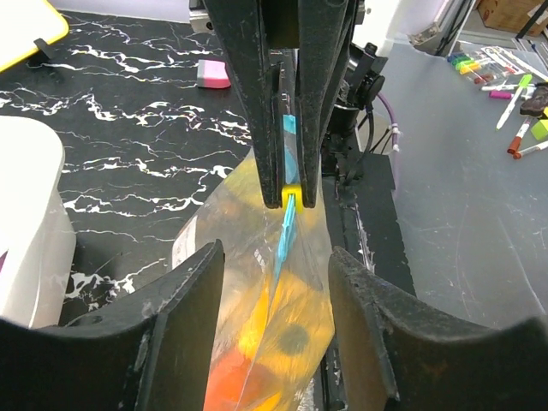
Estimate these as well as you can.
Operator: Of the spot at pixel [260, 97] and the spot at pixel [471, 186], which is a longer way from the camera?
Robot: The spot at pixel [471, 186]
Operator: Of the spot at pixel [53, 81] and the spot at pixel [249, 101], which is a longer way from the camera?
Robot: The spot at pixel [53, 81]
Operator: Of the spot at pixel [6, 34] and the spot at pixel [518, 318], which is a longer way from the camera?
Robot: The spot at pixel [6, 34]
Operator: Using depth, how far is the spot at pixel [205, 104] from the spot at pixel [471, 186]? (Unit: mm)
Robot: 418 millimeters
